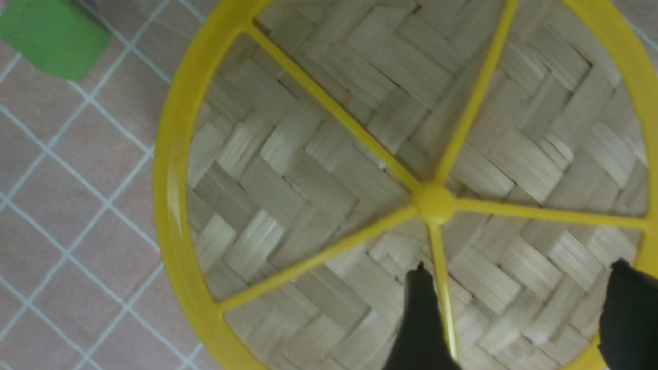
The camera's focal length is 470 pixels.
| closer: pixel 19,103 or pixel 266,17 | Pixel 266,17 |
| pixel 59,198 camera range | 29.6 cm |
| 3D distance between pixel 112,53 and pixel 11,127 | 8.1 cm |
| estimated depth of pixel 112,53 | 29.4 cm |
